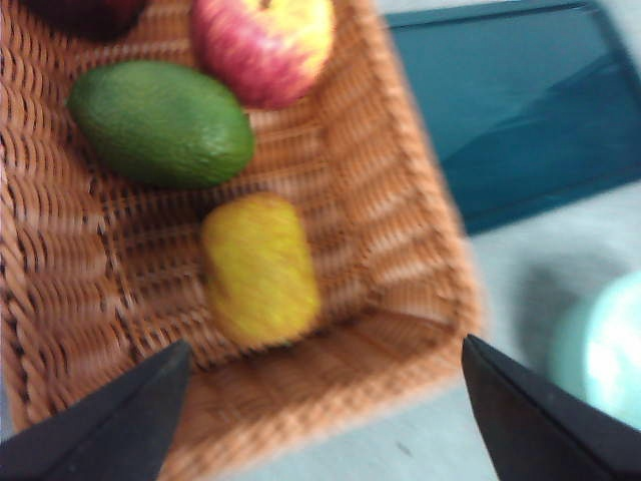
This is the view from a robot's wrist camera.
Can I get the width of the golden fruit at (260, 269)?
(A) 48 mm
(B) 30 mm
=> A
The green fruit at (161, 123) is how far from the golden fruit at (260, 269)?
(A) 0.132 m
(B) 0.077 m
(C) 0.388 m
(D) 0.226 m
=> B
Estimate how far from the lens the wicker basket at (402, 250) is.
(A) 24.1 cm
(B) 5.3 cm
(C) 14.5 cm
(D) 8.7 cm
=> A
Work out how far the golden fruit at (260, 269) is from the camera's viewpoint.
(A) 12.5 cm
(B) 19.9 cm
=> B
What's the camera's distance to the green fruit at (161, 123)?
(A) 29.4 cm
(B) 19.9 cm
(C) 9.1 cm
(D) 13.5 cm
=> B
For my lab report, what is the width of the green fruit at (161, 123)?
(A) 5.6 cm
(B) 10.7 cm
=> A
